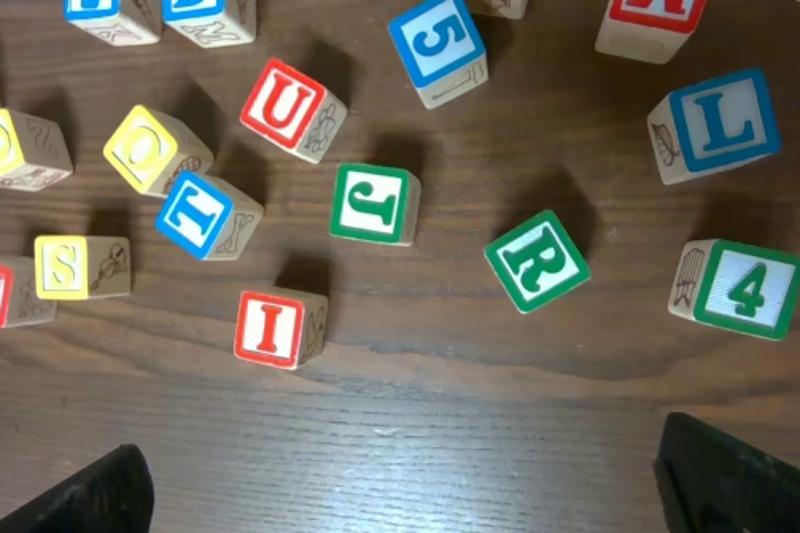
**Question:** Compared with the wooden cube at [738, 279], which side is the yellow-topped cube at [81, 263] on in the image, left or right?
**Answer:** left

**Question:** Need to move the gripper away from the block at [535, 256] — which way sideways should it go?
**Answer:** left

